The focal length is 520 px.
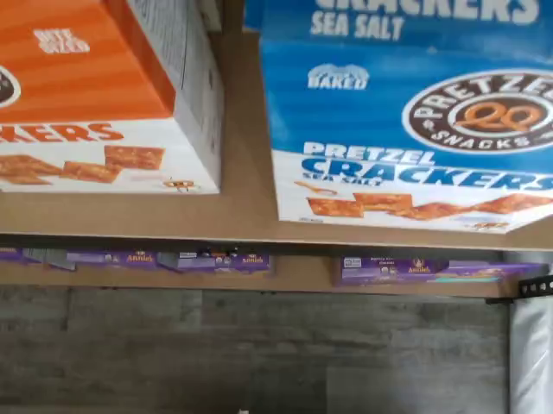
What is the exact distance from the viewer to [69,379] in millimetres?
1025

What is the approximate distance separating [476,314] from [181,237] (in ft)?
2.72

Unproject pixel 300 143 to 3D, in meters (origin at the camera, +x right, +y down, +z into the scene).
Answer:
(0.006, -0.027, 0.190)

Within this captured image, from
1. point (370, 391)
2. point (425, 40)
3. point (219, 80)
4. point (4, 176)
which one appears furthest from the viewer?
point (370, 391)

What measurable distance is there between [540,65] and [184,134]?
0.15m

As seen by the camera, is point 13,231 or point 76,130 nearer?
point 76,130

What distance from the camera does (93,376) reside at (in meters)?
1.02

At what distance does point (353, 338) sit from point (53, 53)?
3.056 feet

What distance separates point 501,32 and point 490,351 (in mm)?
986

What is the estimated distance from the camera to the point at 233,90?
0.35 m

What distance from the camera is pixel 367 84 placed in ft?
0.47

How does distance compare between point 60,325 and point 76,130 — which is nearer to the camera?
point 76,130

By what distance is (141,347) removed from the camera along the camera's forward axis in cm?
103.2

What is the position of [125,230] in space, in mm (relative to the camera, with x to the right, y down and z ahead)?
(-101, 9, 333)

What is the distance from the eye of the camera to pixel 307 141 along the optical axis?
0.19m

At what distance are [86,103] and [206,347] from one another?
0.89 meters

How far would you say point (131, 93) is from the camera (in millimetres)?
184

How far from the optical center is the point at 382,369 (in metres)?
1.00

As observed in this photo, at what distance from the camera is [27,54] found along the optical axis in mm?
155

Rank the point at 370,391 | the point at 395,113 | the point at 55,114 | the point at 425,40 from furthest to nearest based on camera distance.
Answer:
the point at 370,391
the point at 55,114
the point at 395,113
the point at 425,40

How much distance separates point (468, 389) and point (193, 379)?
0.53 metres

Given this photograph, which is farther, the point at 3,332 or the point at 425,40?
the point at 3,332

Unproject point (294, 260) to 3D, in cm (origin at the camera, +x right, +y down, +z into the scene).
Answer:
(1.9, 8.2, 97.8)
